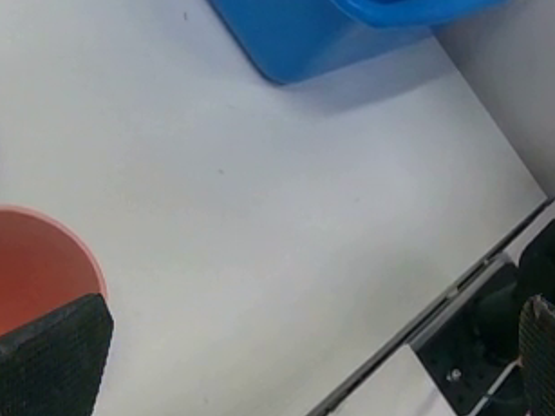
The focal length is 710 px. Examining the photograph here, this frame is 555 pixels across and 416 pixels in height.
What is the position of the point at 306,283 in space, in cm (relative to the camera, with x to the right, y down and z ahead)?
(2.4, 6.1, 58.0)

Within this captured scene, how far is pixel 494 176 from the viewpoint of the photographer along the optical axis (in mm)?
809

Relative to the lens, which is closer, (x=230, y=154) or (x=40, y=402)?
(x=40, y=402)

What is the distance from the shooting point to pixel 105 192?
51.9 cm

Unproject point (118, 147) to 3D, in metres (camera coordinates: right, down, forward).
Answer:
(-0.118, -0.045, 0.544)

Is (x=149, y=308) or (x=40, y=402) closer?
(x=40, y=402)

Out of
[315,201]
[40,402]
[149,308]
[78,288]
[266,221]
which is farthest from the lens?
[315,201]

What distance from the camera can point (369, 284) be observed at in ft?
2.031

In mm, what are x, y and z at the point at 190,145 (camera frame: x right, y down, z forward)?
(-69, -50, 583)

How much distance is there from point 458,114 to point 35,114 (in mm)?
495

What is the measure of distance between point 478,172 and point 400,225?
17.1 cm

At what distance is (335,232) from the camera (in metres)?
0.625

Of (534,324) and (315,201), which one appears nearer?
(534,324)

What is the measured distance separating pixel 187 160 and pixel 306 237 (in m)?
0.119

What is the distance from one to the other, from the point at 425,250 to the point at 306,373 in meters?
0.205

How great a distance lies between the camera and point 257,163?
614mm

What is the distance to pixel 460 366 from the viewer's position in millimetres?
619

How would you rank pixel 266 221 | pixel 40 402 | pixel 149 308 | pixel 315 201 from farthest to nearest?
pixel 315 201, pixel 266 221, pixel 149 308, pixel 40 402

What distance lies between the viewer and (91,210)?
506 millimetres

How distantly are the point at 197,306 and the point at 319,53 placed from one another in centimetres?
24.7

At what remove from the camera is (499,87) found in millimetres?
874

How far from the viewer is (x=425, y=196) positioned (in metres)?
0.720

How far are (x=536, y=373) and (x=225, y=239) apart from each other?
43.7 centimetres
